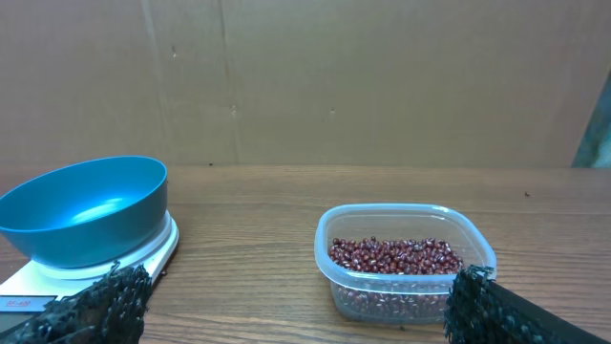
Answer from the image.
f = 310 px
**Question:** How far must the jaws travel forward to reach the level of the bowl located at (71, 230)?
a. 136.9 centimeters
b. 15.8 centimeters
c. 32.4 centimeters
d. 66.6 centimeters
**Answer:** b

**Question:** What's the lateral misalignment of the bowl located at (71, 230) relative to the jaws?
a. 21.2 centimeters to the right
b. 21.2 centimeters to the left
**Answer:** b

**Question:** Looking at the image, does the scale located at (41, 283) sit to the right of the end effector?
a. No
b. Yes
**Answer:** a

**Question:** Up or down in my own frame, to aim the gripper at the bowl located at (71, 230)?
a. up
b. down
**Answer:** b

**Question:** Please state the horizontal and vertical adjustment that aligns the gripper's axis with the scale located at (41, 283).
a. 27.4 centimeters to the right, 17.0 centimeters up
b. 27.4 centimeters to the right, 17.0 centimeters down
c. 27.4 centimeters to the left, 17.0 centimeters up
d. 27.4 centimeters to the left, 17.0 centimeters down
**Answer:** d

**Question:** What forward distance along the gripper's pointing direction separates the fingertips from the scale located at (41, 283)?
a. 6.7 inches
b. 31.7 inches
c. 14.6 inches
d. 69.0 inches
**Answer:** a

